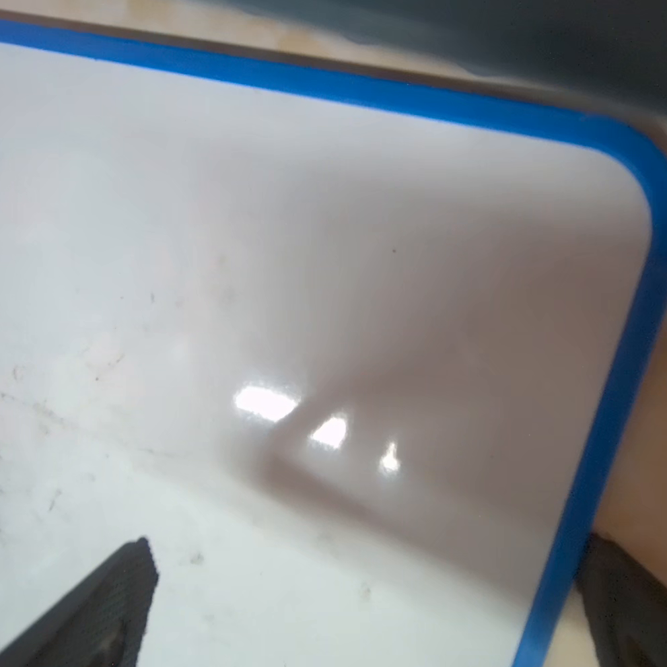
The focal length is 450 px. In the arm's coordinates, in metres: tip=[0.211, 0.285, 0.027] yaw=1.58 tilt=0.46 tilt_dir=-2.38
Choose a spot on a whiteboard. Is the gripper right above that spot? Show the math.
Whiteboard: pixel (246, 311)
Where the gripper would land: (385, 525)
Gap right in the image ≈ -0.038 m
Gap up in the image ≈ 0.049 m
Image right, in the arm's axes = (cos(yaw), sin(yaw)) = (cos(1.58), sin(1.58)) = (-0.009, 1.000)
Image up, in the arm's axes = (-sin(yaw), cos(yaw)) = (-1.000, -0.009)
Move = gap right · image right + gap up · image up = -0.038 · (-0.009, 1.000) + 0.049 · (-1.000, -0.009) = (-0.049, -0.038) m
Goal = tip + move = (0.211, 0.285) + (-0.049, -0.038) = (0.162, 0.247) m
Length of the move = √((-0.049)² + (-0.038)²) = 0.062 m
Lined up (within 0.02 m)? 0.062 ≥ 0.02, so no
